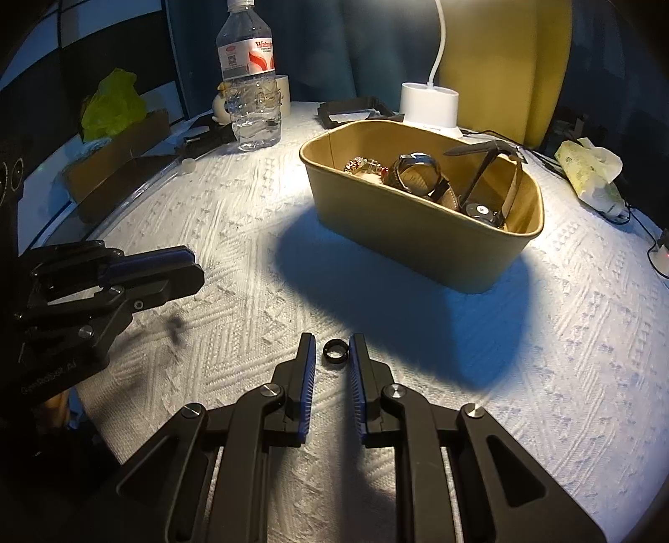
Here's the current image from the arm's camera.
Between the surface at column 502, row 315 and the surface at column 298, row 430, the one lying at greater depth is the surface at column 502, row 315.
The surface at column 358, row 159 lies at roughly 21.0 cm from the camera.
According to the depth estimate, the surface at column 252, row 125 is 27.2 cm from the camera.
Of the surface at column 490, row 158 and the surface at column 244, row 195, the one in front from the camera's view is the surface at column 490, row 158.
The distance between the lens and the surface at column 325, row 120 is 34.3 cm.
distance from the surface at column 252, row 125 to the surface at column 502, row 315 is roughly 32.7 cm
